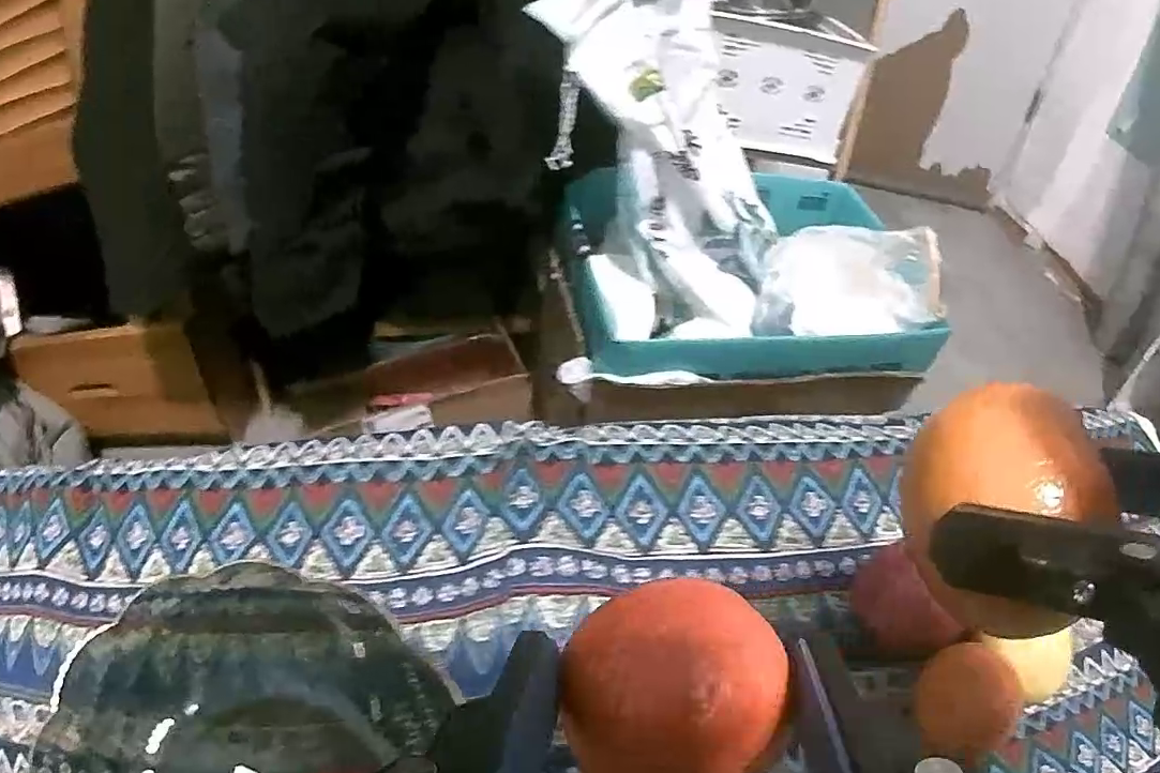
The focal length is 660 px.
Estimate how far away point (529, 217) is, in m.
0.565
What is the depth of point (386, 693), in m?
0.268
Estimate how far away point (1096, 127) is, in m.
1.318
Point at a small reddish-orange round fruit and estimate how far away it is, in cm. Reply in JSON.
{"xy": [676, 672], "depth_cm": 10.6}
